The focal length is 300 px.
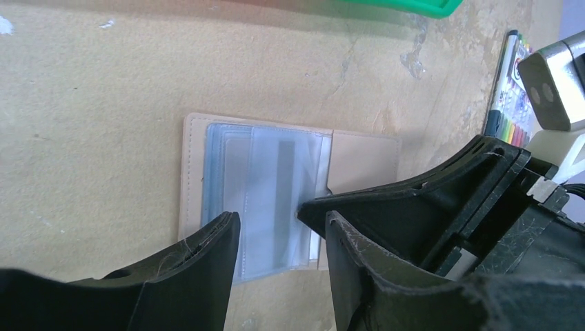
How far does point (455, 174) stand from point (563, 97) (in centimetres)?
5.8

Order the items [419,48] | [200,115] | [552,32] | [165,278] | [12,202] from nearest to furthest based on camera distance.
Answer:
[165,278], [12,202], [200,115], [419,48], [552,32]

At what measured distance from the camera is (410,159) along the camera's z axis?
0.282 meters

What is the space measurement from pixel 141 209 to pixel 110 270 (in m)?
0.035

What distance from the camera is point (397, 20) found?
0.248 m

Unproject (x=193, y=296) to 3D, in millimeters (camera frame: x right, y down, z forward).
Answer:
(-28, 35, 81)

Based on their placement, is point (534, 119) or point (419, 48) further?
point (534, 119)

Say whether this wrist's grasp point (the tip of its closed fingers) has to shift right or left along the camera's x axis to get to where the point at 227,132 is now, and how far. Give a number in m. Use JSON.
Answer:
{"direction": "left", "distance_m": 0.034}

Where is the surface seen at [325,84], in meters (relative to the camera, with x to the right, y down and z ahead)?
(0.021, -0.061, 0.215)

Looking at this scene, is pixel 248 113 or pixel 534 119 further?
pixel 534 119

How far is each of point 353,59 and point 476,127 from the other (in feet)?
0.677

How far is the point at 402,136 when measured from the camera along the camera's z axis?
0.271 m

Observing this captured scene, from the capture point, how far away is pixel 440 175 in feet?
0.512

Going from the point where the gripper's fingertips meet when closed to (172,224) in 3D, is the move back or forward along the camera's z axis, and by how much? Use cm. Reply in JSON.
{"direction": "forward", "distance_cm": 2.0}

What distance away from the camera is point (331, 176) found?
9.03 inches

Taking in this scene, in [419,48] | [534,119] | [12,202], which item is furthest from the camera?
[534,119]

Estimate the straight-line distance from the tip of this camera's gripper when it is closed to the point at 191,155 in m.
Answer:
0.065

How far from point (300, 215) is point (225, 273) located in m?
0.089

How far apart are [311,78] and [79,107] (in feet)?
0.448

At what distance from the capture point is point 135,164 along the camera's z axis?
0.504ft

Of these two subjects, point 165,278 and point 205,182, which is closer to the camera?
point 165,278

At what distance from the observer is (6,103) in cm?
12.4

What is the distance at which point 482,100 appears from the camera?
34.4cm

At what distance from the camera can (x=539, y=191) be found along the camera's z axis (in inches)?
4.61

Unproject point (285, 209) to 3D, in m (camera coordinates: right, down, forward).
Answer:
(-0.008, 0.029, 0.210)

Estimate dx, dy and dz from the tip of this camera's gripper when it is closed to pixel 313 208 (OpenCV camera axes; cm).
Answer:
(1.9, 0.1, 4.5)

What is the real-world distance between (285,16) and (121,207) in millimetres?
150
